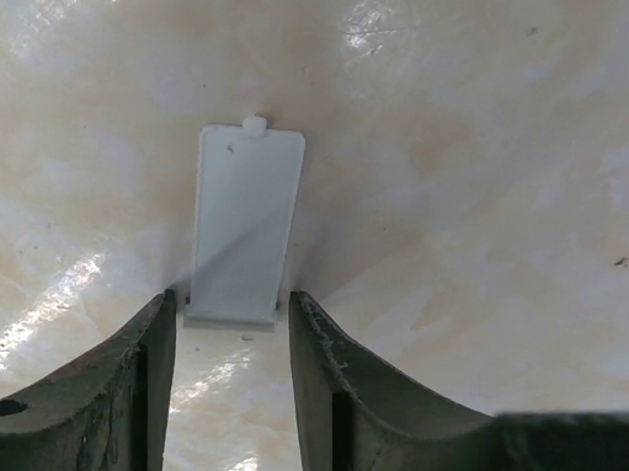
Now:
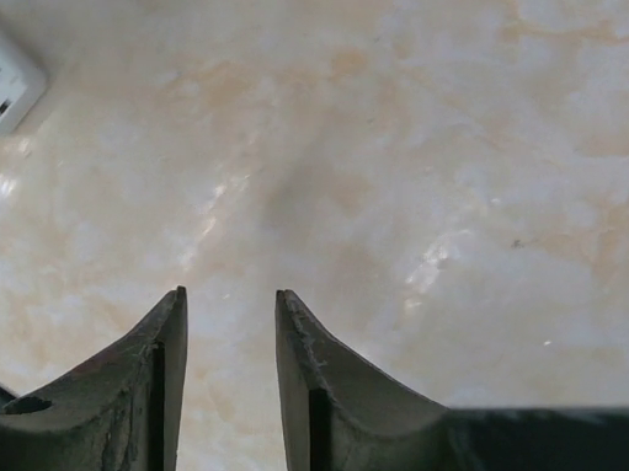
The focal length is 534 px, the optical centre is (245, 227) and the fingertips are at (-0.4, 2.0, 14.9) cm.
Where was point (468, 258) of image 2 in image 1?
[550, 267]
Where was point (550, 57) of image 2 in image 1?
out of view
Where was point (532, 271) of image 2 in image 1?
[617, 293]
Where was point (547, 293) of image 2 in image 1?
[614, 320]
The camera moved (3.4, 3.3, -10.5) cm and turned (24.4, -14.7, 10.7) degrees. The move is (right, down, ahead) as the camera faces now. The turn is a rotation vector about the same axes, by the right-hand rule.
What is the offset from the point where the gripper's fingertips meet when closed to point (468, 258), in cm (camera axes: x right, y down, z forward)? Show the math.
Same point in image 1: (550, 267)
Lens distortion: small
With the camera's turn undone = (550, 267) rotated by (-24.4, 14.7, -10.7) degrees = (857, 459)
Parallax in x = 857 − 468 = 389 px
Pixels from centre = 857 − 245 = 612 px
Depth = (focal length × move right − pixels from centre × move ahead) / parallax = (534 × 3.4 − 612 × (-10.5)) / 389 = (1815.6 − (-6426)) / 389 = 8241.6 / 389 = 21.2 cm
Right of the camera = (x − centre x) × depth / focal length = (468 − 245) × 21.2 / 534 = 8.9 cm
Down from the camera = (y − centre y) × depth / focal length = (258 − 227) × 21.2 / 534 = 1.2 cm
From the fingertips = (right, down, depth) − fingertips = (8.9, 1.2, 21.2) − (-0.4, 2.0, 14.9) = (9.3, -0.8, 6.3) cm
Between the fingers? no
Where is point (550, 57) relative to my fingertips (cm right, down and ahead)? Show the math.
Same point in image 1: out of view, so can't triangulate
Depth ≈ 19.1 cm
Right of the camera ≈ 11.1 cm
Down from the camera ≈ -6.2 cm
From the fingertips = (right, down, depth) − fingertips = (11.1, -6.2, 19.1) − (-0.4, 2.0, 14.9) = (11.5, -8.2, 4.2) cm
Between the fingers? no
